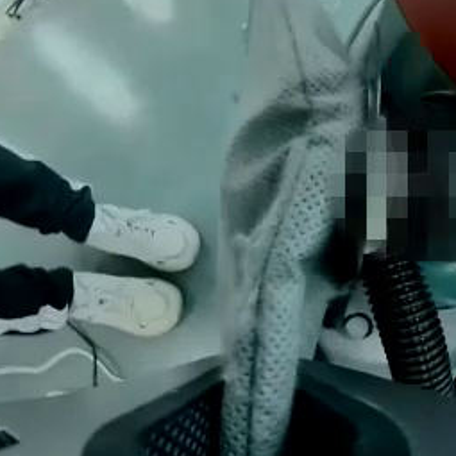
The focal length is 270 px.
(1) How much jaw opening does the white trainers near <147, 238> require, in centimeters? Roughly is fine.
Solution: 9 centimeters
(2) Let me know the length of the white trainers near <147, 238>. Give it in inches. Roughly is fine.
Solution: 7 inches
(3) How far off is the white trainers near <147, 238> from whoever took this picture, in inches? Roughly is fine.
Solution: 17 inches
